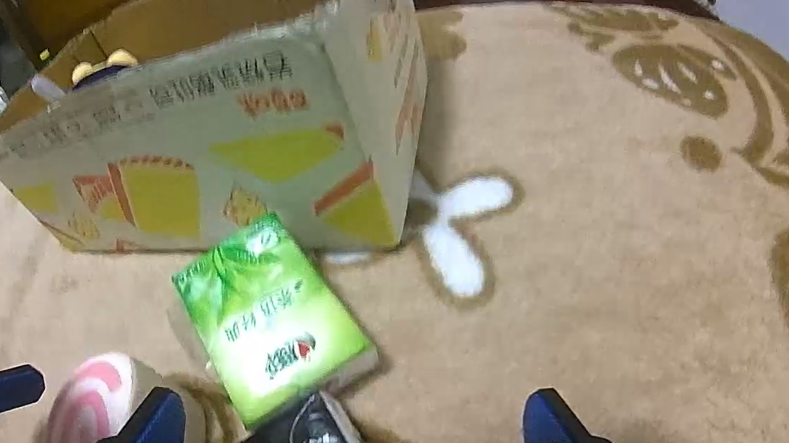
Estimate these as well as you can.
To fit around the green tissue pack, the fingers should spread 5.1 cm.
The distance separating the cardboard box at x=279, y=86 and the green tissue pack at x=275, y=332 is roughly 8.3 cm.
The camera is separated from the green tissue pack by 15.0 cm.
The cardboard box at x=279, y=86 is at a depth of 12.8 cm.
